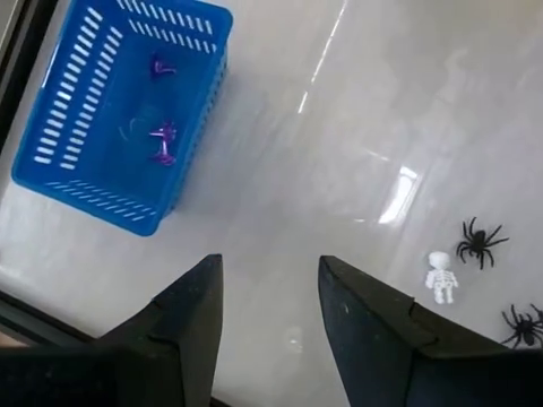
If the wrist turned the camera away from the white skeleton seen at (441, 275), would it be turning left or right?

Left

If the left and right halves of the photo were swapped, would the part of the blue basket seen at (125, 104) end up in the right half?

Yes

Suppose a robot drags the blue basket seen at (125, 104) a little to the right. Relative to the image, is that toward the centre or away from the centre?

Toward the centre

